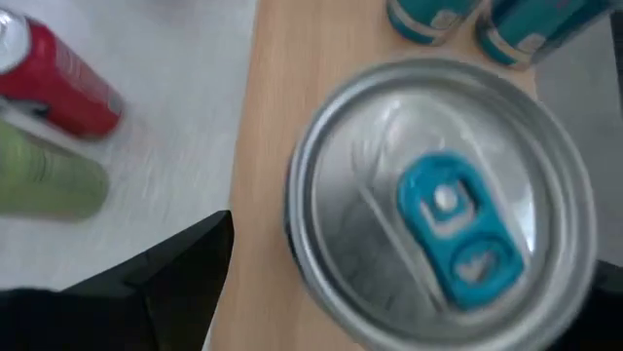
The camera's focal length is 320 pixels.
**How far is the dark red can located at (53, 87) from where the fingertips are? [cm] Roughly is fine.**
25

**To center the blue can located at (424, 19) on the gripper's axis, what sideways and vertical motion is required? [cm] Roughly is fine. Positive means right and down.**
[+6, -8]

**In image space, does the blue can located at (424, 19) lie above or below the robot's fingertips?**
above

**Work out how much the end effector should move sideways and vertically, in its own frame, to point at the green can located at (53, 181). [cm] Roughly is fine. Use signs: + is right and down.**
[-20, +3]

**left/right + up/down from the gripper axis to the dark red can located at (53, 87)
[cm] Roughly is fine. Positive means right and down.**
[-20, -4]

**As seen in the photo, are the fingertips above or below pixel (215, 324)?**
above

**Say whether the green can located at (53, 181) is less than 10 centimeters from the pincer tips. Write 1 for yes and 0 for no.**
0

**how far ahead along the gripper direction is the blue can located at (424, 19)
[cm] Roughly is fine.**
12

